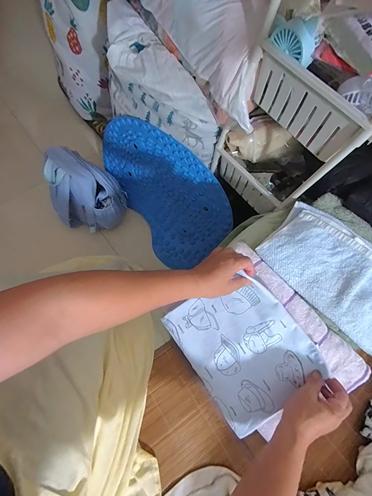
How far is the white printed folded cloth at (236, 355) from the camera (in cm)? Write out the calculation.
Edges: (185, 301), (265, 421)
Physical span: about 26.8 cm
Span in pixels = sqrt((265 - 185)^2 + (421 - 301)^2) = 144 px
Focal length: about 240 px
Distance from the camera = focal length * physical span / span in pixels = 240 * 26.8 / 144 = 44.7 cm
